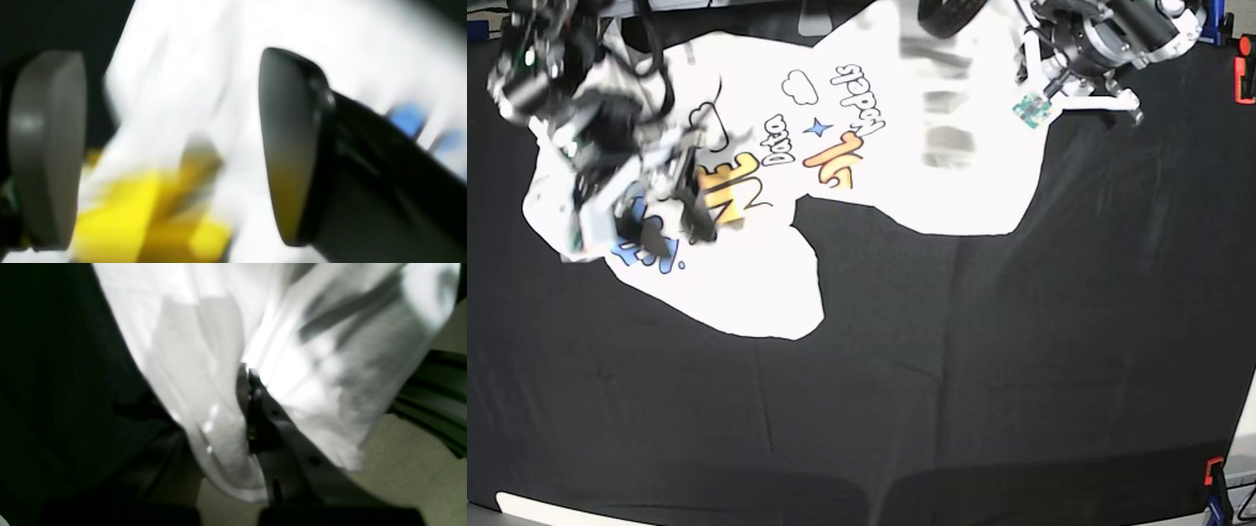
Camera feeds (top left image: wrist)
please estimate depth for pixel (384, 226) About 72 mm from the camera.
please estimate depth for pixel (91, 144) About 259 mm from the camera.
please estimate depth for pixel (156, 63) About 274 mm from the camera.
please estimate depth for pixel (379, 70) About 268 mm from the camera.
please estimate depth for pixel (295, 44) About 276 mm from the camera.
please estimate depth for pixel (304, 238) About 91 mm from the camera.
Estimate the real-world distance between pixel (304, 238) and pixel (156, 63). roughly 202 mm
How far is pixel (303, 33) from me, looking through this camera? 278 mm, roughly.
